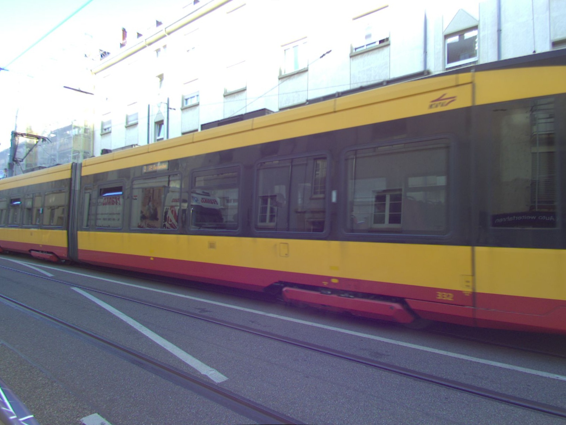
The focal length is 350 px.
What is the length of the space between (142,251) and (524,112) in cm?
752

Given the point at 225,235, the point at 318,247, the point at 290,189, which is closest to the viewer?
the point at 318,247

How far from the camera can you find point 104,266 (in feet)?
30.8

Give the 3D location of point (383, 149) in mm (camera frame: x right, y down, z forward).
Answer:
(1330, -804, 4671)

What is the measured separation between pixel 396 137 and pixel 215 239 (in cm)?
370

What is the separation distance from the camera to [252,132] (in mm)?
6232

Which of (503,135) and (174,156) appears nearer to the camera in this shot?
(503,135)

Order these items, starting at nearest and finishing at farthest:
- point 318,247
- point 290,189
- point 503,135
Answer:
point 503,135 → point 318,247 → point 290,189

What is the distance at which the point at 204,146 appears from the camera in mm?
6994

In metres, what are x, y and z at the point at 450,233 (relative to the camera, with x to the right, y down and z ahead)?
(1.97, 0.24, 4.19)

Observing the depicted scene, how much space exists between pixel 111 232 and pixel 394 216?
24.1ft

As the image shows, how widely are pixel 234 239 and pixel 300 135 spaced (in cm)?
215

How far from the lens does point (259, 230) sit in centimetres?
600

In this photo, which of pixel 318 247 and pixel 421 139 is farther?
pixel 318 247

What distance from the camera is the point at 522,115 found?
3.82m

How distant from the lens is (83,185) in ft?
33.9

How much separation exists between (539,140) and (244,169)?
13.8ft

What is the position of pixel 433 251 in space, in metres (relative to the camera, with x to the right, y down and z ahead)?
(1.81, 0.45, 4.27)

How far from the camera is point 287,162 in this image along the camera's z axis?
18.8 ft

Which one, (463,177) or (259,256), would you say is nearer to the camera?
(463,177)

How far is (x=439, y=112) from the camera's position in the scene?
4291mm

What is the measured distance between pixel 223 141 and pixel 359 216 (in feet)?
9.90

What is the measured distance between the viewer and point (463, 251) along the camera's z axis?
13.3 feet
